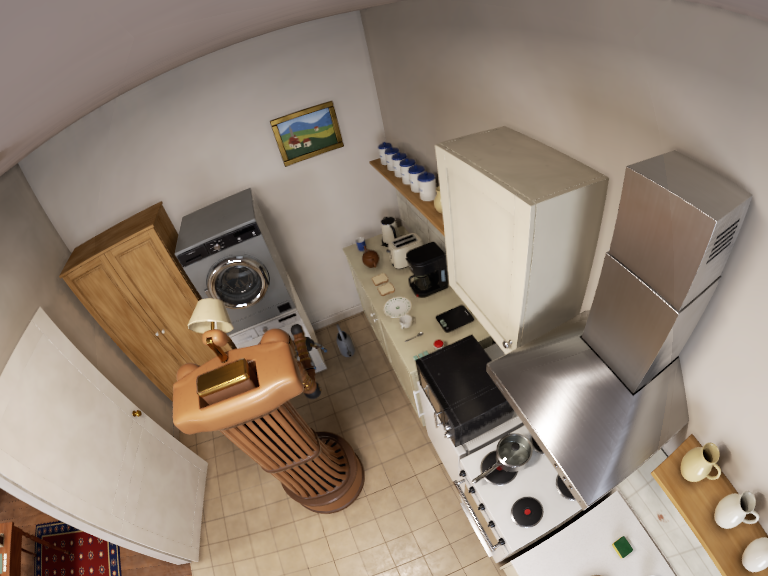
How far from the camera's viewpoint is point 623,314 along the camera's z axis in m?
0.812

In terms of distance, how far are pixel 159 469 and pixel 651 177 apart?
122.80 inches

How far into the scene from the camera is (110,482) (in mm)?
1633

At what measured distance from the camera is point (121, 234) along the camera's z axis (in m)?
2.160

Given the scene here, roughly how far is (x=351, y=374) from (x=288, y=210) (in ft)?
5.112

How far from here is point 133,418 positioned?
205.6 cm

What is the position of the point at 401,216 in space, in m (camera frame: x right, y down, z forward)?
(0.159, -0.648, 3.307)

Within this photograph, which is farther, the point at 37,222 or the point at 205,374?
the point at 37,222

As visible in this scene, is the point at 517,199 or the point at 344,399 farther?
the point at 344,399

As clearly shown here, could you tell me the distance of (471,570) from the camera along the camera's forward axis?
190.8 centimetres

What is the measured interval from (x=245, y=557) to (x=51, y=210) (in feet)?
10.147

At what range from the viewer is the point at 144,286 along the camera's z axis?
92.89 inches

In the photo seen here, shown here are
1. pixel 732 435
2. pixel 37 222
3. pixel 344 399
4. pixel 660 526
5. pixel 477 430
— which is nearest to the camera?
pixel 732 435

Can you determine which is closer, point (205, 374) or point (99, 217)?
point (205, 374)

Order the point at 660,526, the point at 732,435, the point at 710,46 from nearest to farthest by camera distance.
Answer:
the point at 710,46, the point at 732,435, the point at 660,526

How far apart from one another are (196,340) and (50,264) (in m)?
1.400

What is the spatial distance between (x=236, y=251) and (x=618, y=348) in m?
2.229

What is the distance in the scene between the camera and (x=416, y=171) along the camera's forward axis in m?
2.162

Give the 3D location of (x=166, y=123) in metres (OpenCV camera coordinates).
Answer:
(-1.539, -1.164, 2.123)

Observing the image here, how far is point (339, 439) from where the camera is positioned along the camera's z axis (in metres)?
2.554

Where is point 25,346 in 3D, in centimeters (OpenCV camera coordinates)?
(-190.4, 31.1, 128.7)

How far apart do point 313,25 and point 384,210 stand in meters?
1.701

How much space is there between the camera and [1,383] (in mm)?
1070
